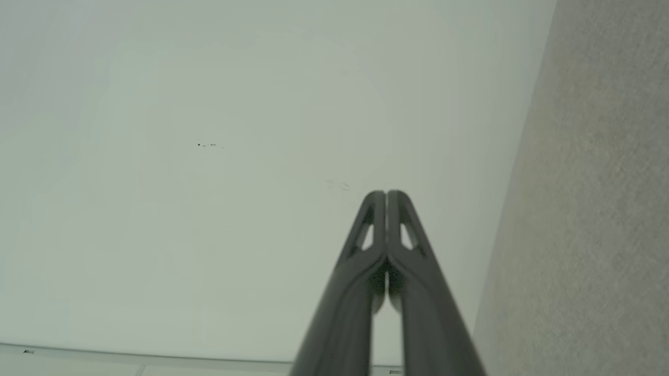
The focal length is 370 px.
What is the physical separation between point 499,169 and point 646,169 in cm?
48.6

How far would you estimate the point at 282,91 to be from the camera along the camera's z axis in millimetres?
640

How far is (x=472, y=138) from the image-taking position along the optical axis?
24.46 inches

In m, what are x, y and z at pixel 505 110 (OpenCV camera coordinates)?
(0.282, -0.129, 0.580)

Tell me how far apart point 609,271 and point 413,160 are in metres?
0.470

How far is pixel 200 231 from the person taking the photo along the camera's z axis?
875 millimetres

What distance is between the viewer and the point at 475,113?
0.594m

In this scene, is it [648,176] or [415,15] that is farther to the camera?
[415,15]

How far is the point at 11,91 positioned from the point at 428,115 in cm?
76.1

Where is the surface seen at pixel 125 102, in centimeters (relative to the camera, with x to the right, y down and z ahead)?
(-37.0, -15.4, 70.4)

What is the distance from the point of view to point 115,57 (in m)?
0.653

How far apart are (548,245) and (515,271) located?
0.101 metres

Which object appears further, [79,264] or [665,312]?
[79,264]

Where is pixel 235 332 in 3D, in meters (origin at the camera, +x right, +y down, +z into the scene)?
(-0.276, 0.407, 1.090)

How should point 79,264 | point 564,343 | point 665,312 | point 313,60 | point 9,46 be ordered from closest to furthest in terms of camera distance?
point 665,312, point 564,343, point 313,60, point 9,46, point 79,264

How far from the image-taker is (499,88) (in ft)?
1.832

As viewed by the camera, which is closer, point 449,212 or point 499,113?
point 499,113

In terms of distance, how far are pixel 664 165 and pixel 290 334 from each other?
103.7cm

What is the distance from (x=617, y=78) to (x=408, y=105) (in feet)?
1.345

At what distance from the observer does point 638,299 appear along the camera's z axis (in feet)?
0.617

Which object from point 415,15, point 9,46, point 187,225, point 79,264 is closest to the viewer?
point 415,15

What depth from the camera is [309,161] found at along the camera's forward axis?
71.7 centimetres

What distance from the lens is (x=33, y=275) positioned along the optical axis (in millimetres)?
1001
